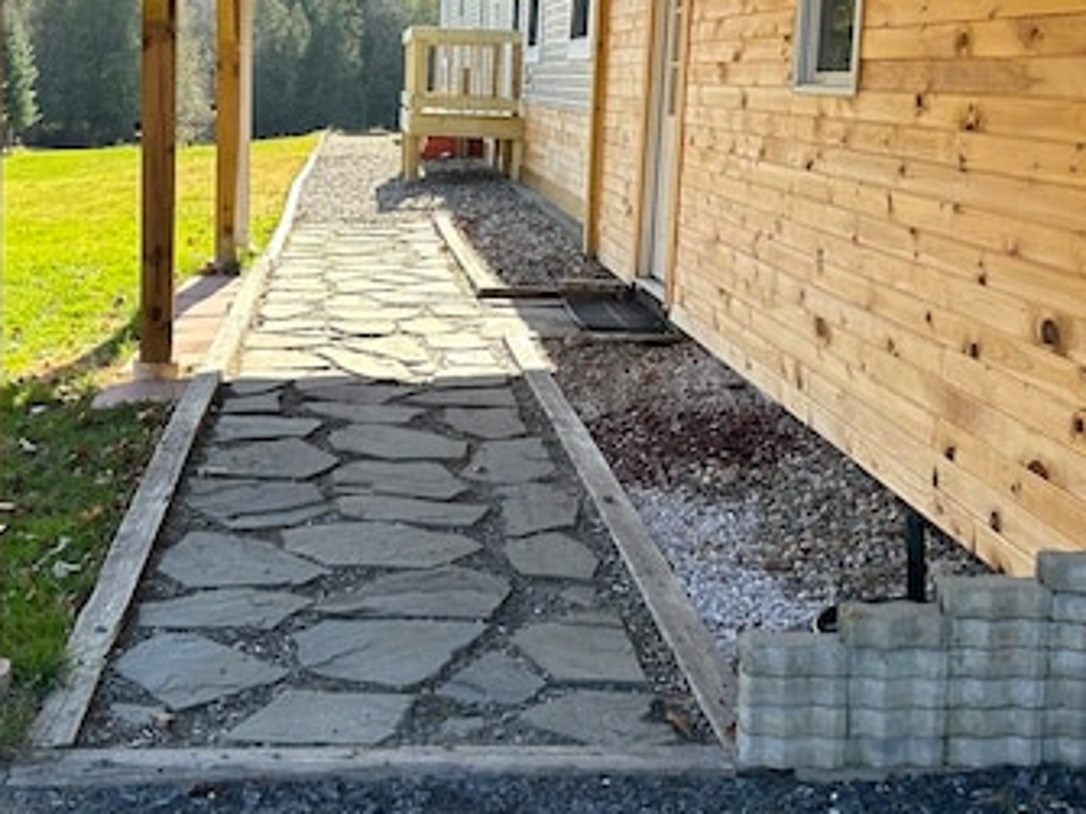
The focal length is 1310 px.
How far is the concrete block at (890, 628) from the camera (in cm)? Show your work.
Edges: (837, 627), (943, 623)
Actual size ≈ 23.0 cm
Size in pixels = √((943 − 837)² + (627 − 623)²) = 106 px
Distance from the camera = focal length × actual size ÷ size in pixels = 1310 × 23.0 ÷ 106 = 284.2 cm
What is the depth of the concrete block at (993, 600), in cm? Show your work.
Edges: (935, 597), (1051, 597)
Actual size ≈ 25.2 cm
Size in pixels = 1051 − 935 = 116 px
Distance from the camera = focal length × actual size ÷ size in pixels = 1310 × 25.2 ÷ 116 = 284.6 cm
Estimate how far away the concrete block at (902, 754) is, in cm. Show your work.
Edges: (849, 754), (944, 754)
Actual size ≈ 20.5 cm
Size in pixels = 944 − 849 = 95 px
Distance from the camera = focal length × actual size ÷ size in pixels = 1310 × 20.5 ÷ 95 = 282.7 cm
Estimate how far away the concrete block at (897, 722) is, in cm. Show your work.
Edges: (849, 722), (945, 722)
Actual size ≈ 20.7 cm
Size in pixels = 945 − 849 = 96 px
Distance from the camera = focal length × actual size ÷ size in pixels = 1310 × 20.7 ÷ 96 = 282.5 cm
